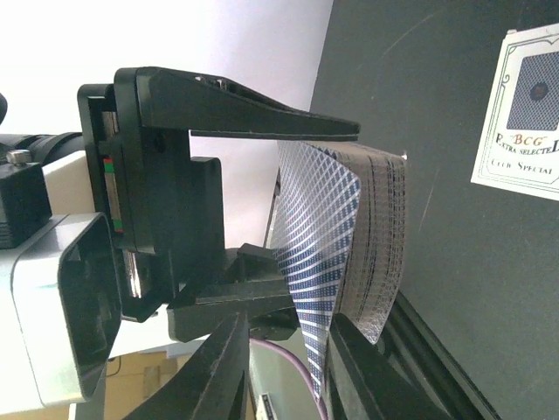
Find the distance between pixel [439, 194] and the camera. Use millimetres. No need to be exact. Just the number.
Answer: 276
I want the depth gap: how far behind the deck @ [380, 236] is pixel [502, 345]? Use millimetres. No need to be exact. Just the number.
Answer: 124
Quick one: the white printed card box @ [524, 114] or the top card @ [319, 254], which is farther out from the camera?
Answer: white printed card box
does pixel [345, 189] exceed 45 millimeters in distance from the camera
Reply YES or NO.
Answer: YES
